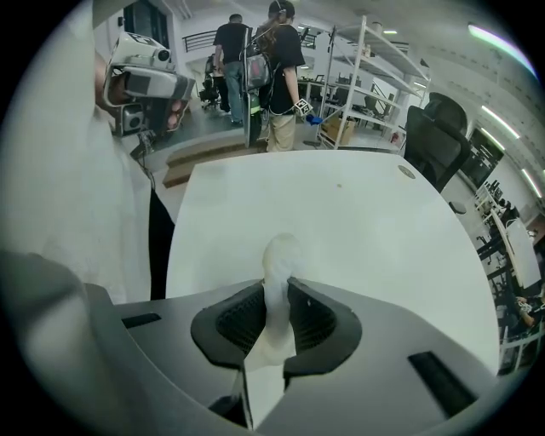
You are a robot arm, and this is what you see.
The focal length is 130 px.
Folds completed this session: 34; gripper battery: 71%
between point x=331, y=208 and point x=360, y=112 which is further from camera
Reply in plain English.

My answer is point x=360, y=112.

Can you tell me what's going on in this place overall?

A gripper with black jaws is holding something soft and white over a white tabletop in a large indoor workspace. Beyond the table, people in dark shirts are standing near a white shelving unit, and there are office chairs and desks off to the right. Someone in white is close by on the left, next to a handheld device.

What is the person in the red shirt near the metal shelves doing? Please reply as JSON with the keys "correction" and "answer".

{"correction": "The person near the shelves is wearing a black shirt, not a red one.", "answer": "They are standing on the far side of the table, wearing a backpack."}

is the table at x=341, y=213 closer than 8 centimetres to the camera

No

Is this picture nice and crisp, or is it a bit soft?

It's a bit soft, with smeared detail and dark, curved corners from the wide-angle lens.

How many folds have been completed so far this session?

34 folds have been completed this session.

